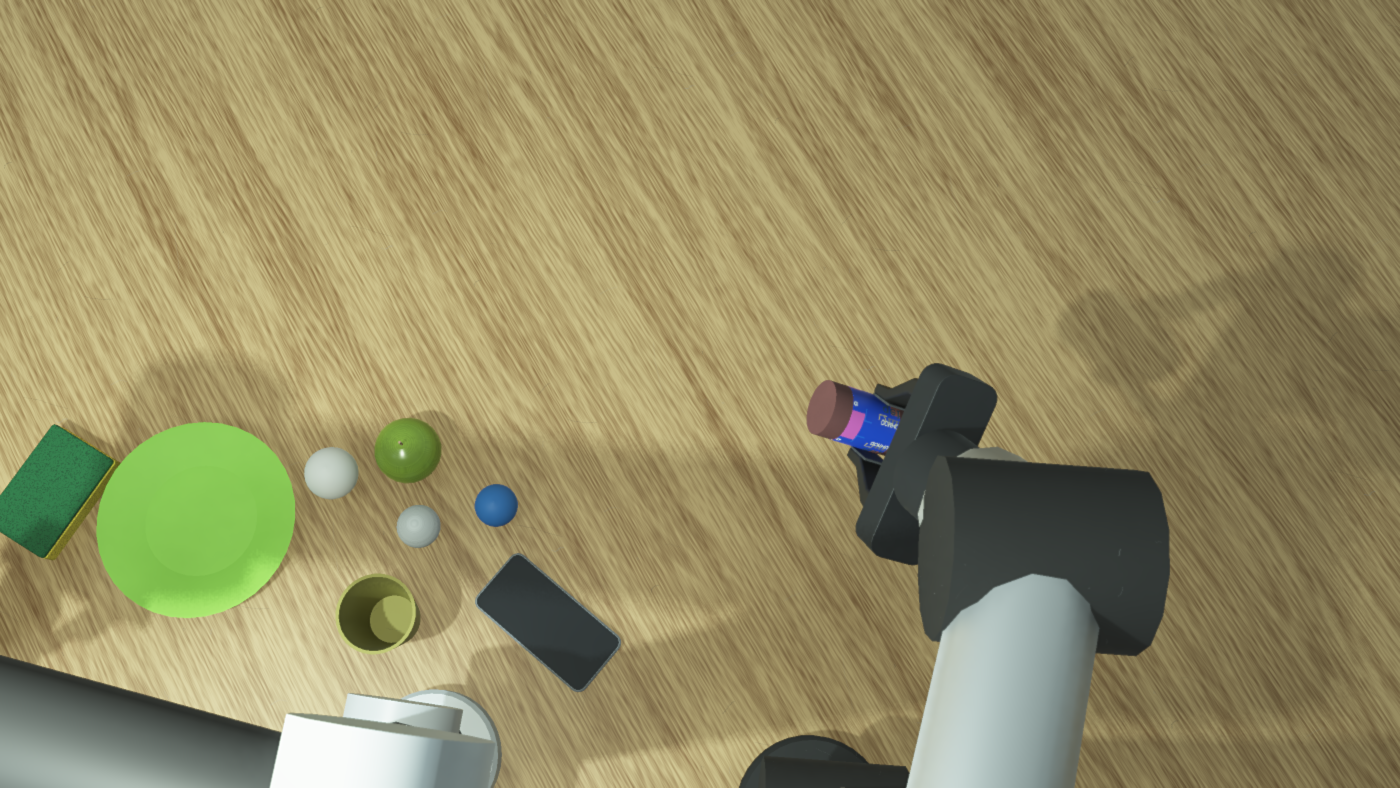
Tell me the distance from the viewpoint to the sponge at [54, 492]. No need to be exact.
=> 1.2 m.
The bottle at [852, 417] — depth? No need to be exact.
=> 0.9 m.
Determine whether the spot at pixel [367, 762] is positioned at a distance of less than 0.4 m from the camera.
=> No.
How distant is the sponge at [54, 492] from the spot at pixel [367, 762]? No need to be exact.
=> 0.9 m.
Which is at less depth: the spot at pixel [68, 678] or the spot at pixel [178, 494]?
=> The spot at pixel [68, 678].
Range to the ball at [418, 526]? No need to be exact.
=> 1.2 m.
